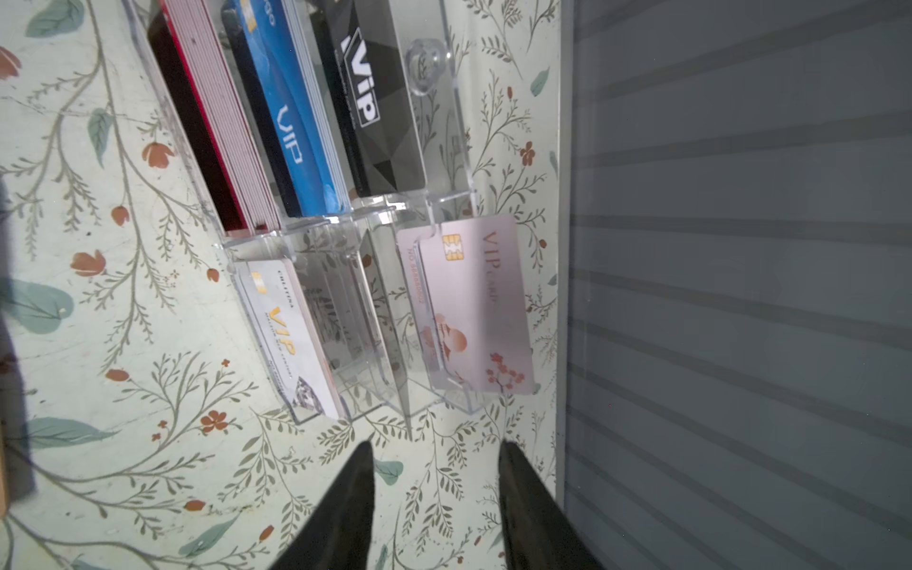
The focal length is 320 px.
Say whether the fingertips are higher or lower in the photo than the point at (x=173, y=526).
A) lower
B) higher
B

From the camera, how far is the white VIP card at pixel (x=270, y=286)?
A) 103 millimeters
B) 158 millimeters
B

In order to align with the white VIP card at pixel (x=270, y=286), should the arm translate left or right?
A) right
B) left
B

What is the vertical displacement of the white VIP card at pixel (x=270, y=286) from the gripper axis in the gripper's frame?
13 millimeters up.

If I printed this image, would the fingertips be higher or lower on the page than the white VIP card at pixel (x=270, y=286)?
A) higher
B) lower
B

